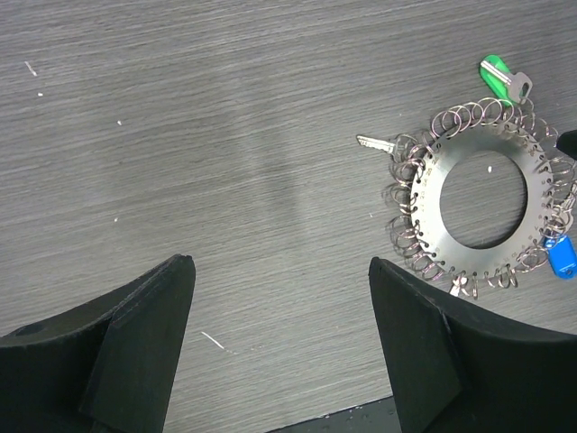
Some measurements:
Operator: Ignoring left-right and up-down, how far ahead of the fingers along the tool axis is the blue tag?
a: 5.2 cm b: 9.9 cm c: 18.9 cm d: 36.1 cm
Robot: b
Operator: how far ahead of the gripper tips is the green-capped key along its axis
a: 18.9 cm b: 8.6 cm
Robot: a
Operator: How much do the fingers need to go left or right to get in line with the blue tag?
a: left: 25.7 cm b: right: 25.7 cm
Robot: b
